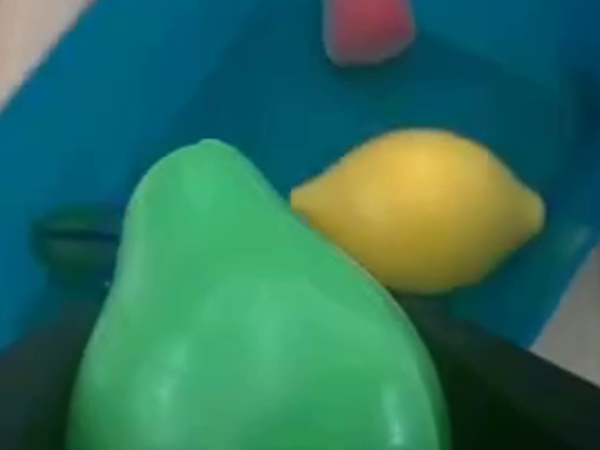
1. Which is nearest the camera out of the yellow lemon located at x=417, y=207 and the green pear located at x=254, y=408?
the green pear
2. Depth-wise, the spot at pixel x=151, y=303 or the spot at pixel x=83, y=39: which comes first?
the spot at pixel x=151, y=303
3. Now determine: the spot at pixel x=381, y=59 or the spot at pixel x=491, y=354, which is farther from the camera?
the spot at pixel x=381, y=59
4. Estimate depth: the spot at pixel x=424, y=283.
~198mm
5. How far off is the spot at pixel x=119, y=399 from whoever took this picture?
~73mm
6. From this vantage point, how far off is the spot at pixel x=529, y=430?
~76mm
